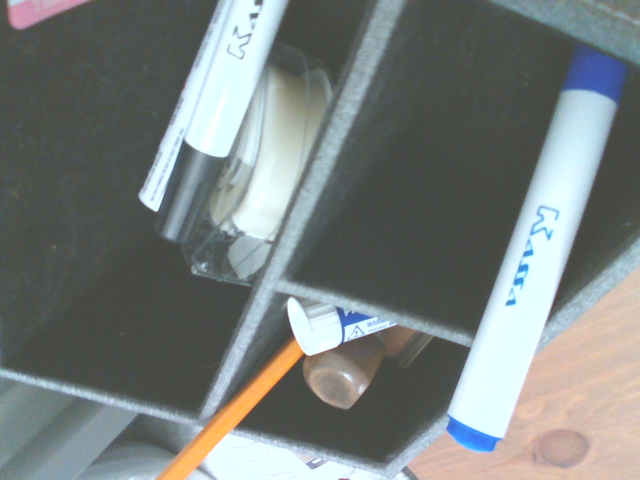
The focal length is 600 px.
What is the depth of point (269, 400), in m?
0.229
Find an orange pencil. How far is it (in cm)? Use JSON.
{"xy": [233, 413], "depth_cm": 21.3}
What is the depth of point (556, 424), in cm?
26.7
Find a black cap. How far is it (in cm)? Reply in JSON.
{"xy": [190, 196], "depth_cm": 20.6}
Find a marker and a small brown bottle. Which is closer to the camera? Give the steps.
Marker: at (537, 243), depth ≈ 13.8 cm
Small brown bottle: at (342, 370), depth ≈ 20.3 cm
Compare the depths: 13.8 < 20.3
Answer: marker
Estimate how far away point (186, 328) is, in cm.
24.3
